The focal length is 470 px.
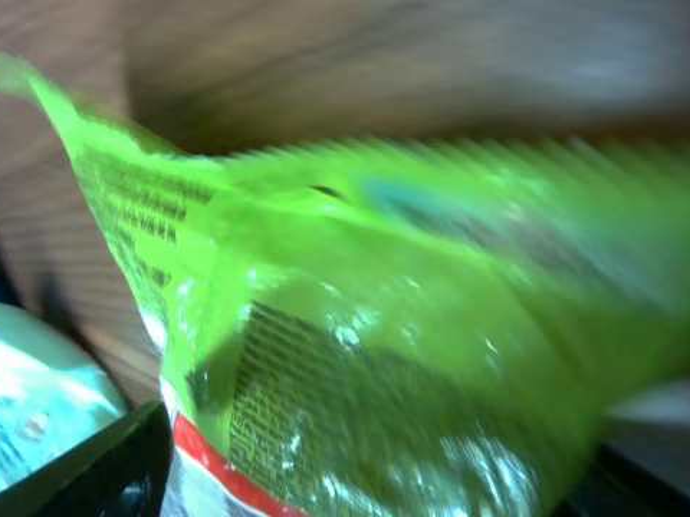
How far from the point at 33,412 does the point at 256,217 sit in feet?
0.576

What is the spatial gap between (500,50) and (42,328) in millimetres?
220

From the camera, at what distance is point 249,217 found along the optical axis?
0.304 feet

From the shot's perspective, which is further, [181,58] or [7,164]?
[7,164]

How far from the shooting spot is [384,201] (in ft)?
0.276

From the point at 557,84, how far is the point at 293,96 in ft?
0.166

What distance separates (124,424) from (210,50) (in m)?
0.080

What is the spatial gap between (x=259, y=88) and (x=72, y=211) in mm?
108

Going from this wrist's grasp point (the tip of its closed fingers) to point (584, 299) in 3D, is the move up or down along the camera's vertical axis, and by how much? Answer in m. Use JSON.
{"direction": "up", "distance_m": 0.028}

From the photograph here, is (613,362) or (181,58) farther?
(181,58)

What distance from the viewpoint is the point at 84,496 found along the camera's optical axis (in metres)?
0.065

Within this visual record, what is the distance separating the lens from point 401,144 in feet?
0.282

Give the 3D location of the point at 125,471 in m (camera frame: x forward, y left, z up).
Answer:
(0.076, 0.036, -0.035)

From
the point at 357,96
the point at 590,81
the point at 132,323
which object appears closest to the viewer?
the point at 590,81

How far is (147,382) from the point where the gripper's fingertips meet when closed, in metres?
0.119

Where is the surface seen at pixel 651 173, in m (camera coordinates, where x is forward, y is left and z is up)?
(0.065, -0.043, 0.012)

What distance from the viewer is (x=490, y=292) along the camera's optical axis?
2.97 inches

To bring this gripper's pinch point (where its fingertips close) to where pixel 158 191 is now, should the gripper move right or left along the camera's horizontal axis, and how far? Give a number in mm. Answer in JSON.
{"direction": "left", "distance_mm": 40}

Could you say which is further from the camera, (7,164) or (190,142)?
(7,164)

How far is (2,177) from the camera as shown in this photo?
0.195 metres

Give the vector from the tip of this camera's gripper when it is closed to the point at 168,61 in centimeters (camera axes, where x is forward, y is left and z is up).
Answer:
(1.8, 4.3, 8.3)

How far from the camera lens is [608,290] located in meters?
0.072

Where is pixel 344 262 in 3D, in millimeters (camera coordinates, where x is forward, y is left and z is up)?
(84, 0, -1)

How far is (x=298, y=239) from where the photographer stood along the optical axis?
88mm

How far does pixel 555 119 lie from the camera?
0.070 metres

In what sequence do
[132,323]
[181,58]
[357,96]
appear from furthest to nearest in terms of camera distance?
1. [132,323]
2. [181,58]
3. [357,96]
